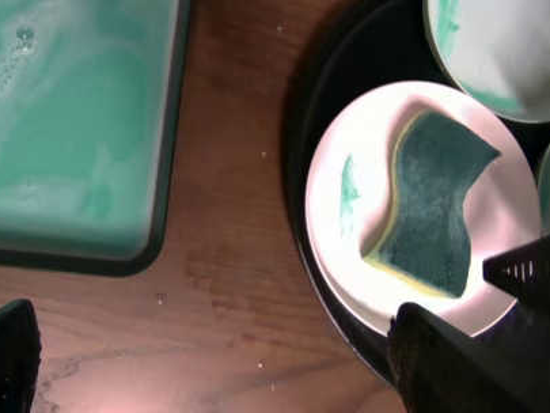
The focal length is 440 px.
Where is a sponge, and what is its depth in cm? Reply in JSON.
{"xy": [443, 155], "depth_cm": 30.0}
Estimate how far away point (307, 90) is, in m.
0.325
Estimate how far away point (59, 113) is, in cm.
29.2
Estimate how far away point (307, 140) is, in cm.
31.9
